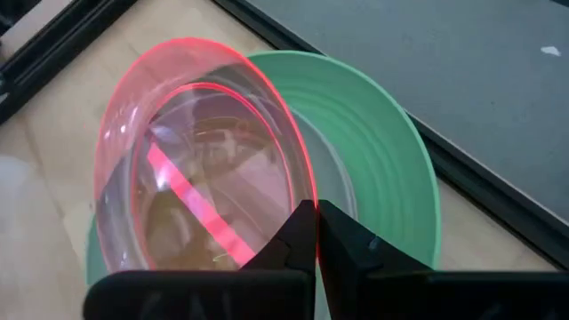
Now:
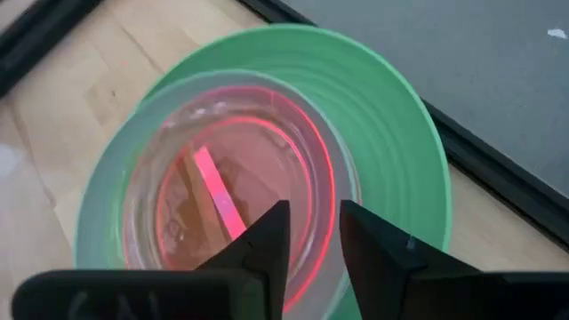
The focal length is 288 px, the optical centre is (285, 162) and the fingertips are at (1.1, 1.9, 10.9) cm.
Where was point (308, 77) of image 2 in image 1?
[309, 99]
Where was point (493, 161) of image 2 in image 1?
[483, 179]
